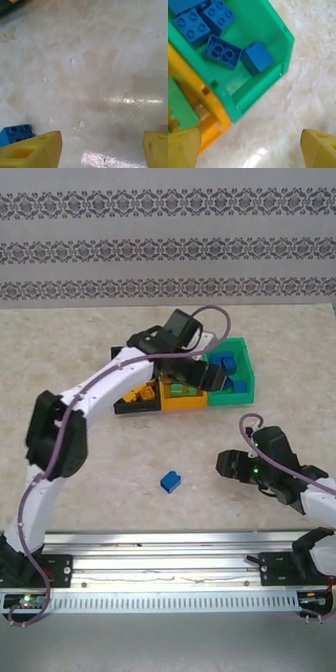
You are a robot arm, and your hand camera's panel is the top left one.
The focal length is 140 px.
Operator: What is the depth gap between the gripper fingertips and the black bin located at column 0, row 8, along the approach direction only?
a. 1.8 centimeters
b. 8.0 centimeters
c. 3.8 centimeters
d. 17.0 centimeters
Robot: d
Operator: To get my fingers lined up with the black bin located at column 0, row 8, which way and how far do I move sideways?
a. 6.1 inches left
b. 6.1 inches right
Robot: a
